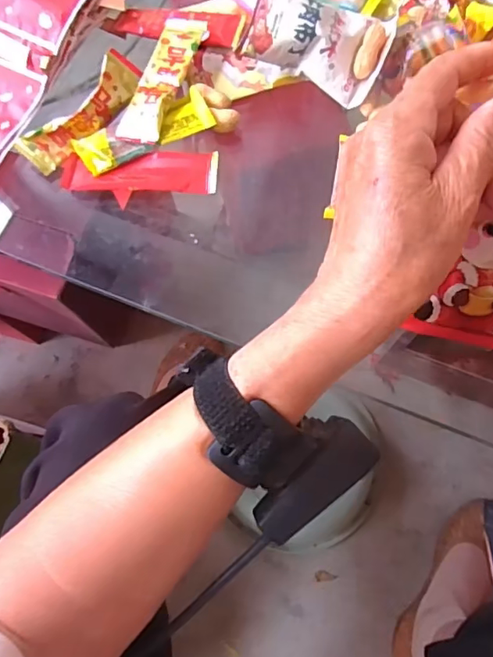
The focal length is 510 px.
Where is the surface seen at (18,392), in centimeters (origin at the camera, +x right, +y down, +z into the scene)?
(-36.5, 10.2, 84.5)

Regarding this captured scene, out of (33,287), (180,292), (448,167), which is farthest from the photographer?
(33,287)

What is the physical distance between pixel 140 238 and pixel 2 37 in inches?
7.71

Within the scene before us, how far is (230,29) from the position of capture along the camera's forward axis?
1.309 ft

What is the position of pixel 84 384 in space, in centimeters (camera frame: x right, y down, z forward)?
(-26.4, 9.0, 85.7)

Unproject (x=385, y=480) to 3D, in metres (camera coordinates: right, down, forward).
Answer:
(0.203, 0.220, 0.748)

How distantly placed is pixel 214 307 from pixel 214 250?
41 millimetres

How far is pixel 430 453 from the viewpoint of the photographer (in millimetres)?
783

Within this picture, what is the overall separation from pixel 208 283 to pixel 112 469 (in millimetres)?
154

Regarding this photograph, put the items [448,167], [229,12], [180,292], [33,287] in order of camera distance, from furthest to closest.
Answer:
[33,287] > [229,12] > [180,292] > [448,167]

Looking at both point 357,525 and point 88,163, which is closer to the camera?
point 88,163

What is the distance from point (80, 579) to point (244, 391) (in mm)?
106

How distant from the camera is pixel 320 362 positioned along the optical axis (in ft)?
0.73

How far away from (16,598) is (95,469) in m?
0.06

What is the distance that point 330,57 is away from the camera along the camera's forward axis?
0.36 m

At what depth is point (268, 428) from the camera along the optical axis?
0.23 m

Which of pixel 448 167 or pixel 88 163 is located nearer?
pixel 448 167

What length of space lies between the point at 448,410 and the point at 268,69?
0.58m

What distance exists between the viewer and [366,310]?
218 millimetres

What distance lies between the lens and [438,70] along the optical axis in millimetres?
221

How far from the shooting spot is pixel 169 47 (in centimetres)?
38.0

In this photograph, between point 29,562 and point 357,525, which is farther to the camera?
point 357,525

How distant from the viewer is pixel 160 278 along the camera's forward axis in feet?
1.17
